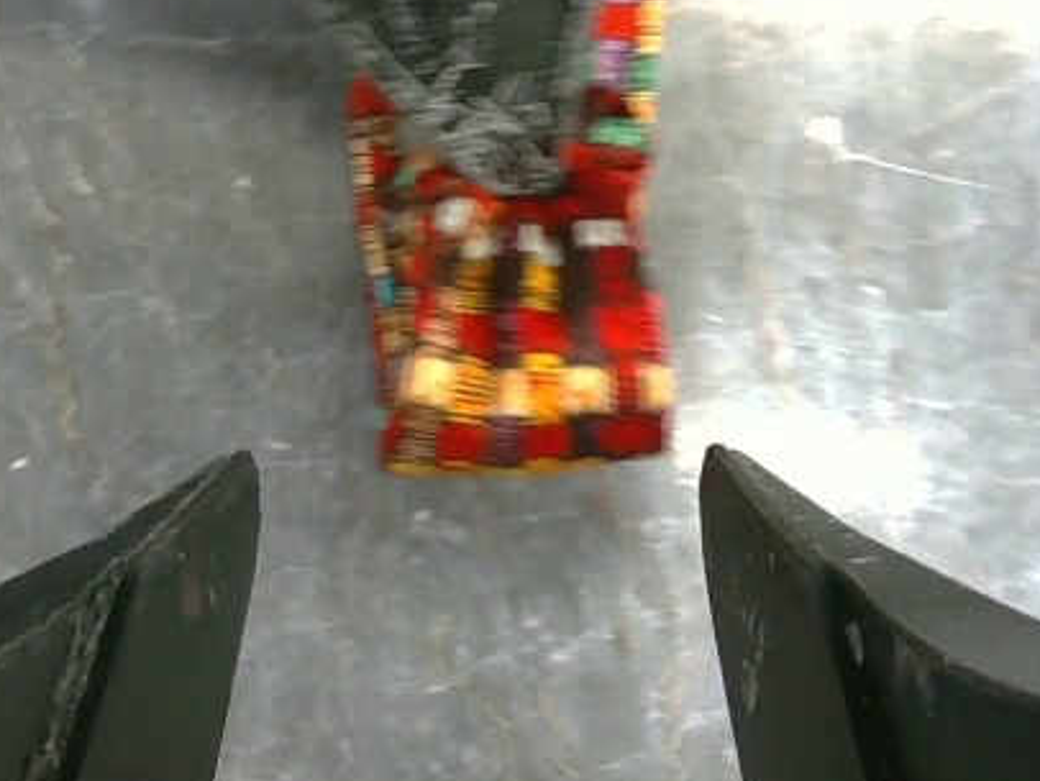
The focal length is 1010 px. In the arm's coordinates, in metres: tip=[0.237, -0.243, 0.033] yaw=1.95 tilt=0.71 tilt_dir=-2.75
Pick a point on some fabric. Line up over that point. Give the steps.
Fabric: at (518, 311)
Going straight down, the gripper lands at: (483, 433)
Gap right in the picture ~ 0.006 m
Gap up in the picture ~ 0.026 m
Picture right, in the arm's axes = (cos(yaw), sin(yaw)) = (cos(1.95), sin(1.95)) = (-0.370, 0.929)
Picture up, in the arm's axes = (-sin(yaw), cos(yaw)) = (-0.929, -0.370)
Move = gap right * picture right + gap up * picture up = 0.006 * (-0.370, 0.929) + 0.026 * (-0.929, -0.370) = (-0.026, -0.004) m
New position = tip + move = (0.237, -0.243) + (-0.026, -0.004) = (0.211, -0.247) m
Length of the move = sqrt((-0.026)**2 + (-0.004)**2) = 0.026 m
Lined up already (within 0.02 m)? 0.026 >= 0.02, so no
